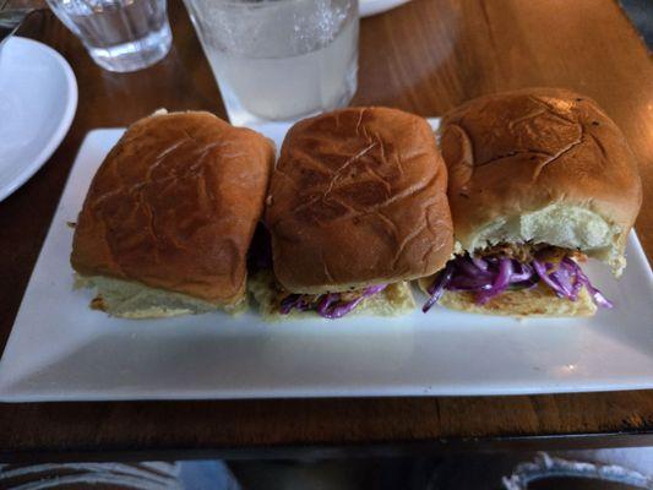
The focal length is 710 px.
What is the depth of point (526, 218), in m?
0.257
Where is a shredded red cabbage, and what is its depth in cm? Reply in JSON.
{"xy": [510, 278], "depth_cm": 28.5}
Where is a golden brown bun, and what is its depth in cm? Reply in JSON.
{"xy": [177, 206], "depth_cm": 25.9}
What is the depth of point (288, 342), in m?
0.276
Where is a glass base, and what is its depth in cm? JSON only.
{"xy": [135, 52], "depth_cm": 37.9}
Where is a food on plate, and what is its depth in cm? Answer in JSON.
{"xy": [533, 203], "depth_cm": 25.2}
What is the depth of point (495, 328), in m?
0.278
